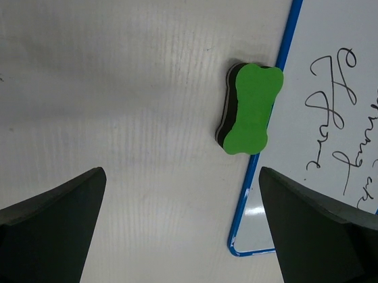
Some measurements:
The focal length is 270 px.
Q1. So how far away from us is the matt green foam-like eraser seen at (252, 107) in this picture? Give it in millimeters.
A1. 200 millimeters

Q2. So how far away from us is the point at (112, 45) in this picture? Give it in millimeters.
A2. 171 millimeters

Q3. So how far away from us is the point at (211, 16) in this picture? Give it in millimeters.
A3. 182 millimeters

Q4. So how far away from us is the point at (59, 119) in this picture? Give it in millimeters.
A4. 180 millimeters

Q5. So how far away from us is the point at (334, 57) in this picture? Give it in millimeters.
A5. 222 millimeters

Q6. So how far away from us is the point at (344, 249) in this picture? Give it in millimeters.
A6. 71 millimeters

